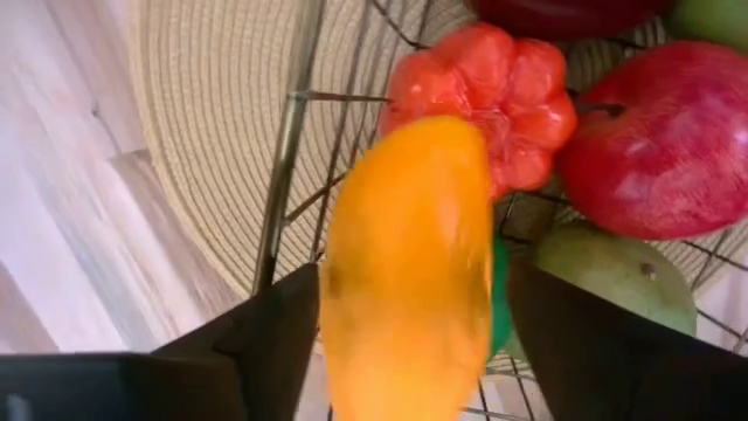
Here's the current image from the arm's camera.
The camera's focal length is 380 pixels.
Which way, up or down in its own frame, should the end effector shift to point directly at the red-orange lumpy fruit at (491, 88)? up
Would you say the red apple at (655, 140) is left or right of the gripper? right
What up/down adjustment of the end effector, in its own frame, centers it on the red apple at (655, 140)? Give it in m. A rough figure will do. up: 0.03m
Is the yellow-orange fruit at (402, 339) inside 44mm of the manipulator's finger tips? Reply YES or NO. YES
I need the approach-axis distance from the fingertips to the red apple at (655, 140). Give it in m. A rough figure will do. 0.05m
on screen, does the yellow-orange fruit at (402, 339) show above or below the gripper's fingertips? below
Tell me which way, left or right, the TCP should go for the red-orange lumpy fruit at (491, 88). right
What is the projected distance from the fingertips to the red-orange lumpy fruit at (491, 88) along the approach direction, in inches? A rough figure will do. 2in
